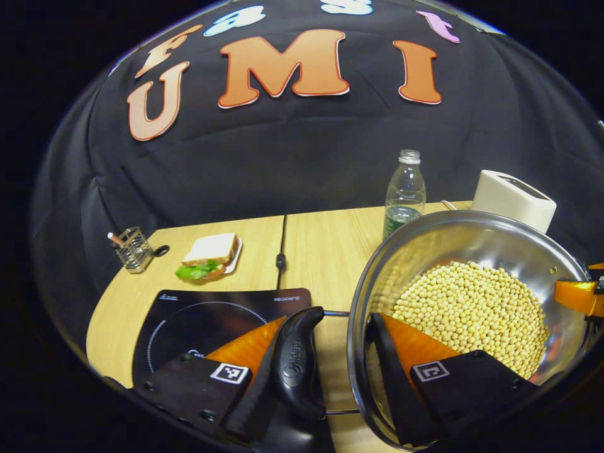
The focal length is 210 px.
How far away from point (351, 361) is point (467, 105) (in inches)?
29.49

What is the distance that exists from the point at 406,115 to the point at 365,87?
0.467ft

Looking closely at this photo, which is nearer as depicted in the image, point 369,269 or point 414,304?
point 369,269

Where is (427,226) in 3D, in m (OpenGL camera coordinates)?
(0.130, 0.000, -0.178)

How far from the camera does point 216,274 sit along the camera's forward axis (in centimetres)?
35.7

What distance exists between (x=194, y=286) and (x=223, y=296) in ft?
0.418

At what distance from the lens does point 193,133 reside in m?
0.461

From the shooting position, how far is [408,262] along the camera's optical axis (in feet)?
0.601

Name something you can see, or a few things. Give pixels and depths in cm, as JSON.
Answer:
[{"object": "desk", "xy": [315, 251], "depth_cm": 43.2}, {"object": "cooktop", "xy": [202, 321], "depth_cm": 22.2}]

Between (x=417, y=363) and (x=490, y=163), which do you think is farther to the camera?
(x=490, y=163)

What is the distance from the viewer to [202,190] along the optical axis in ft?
1.876

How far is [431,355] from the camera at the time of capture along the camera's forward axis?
65mm

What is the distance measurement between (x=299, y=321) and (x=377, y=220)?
45.5 cm

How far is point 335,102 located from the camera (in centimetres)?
40.7

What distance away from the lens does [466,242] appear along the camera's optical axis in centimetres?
18.6

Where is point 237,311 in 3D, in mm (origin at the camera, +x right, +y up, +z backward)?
(-93, -131, -244)

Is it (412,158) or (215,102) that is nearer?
(412,158)

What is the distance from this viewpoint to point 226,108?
1.386ft
